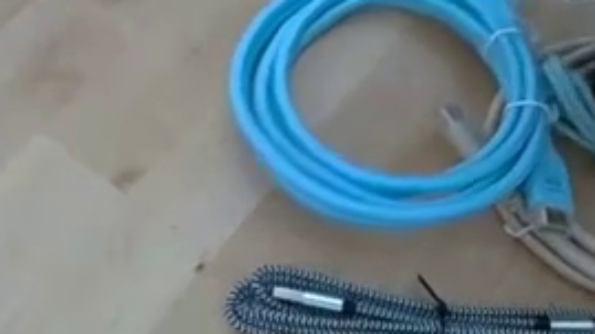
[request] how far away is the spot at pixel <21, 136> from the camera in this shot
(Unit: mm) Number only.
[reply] 318
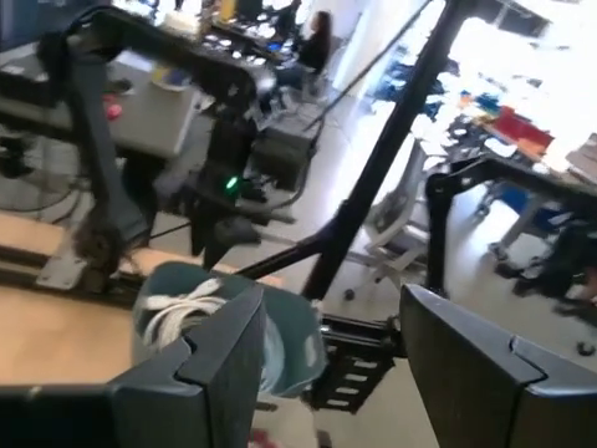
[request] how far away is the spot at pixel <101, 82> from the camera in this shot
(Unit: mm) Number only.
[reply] 560
